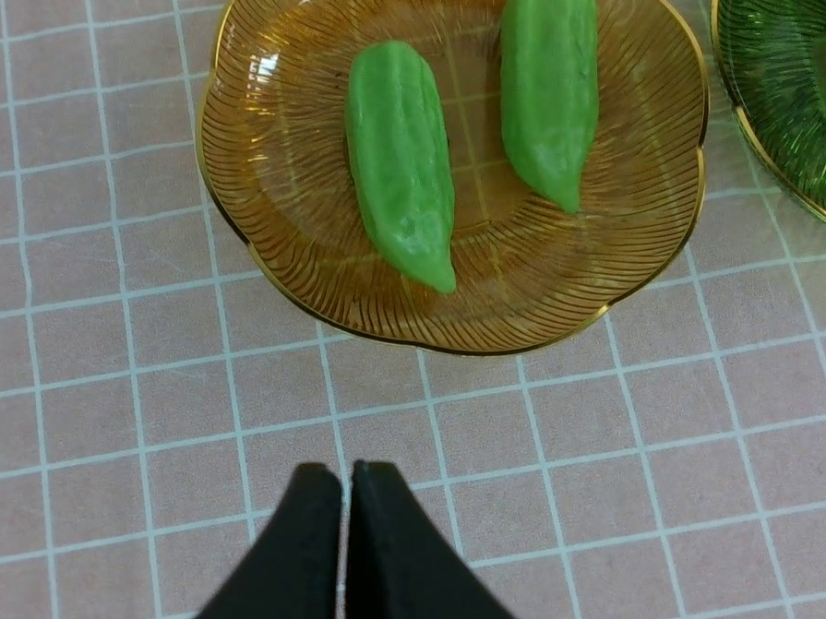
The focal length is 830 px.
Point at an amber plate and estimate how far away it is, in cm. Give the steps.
Position in the image: (548, 266)
Endpoints: (200, 164), (703, 164)
Size in pixels = 703 - 200 = 503 px
Real size ~ 24.3 cm
Distance from the camera = focal length * real size / size in pixels = 830 * 24.3 / 503 = 40.1 cm
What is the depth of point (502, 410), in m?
0.408
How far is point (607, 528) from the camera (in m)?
0.396
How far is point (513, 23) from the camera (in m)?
0.414
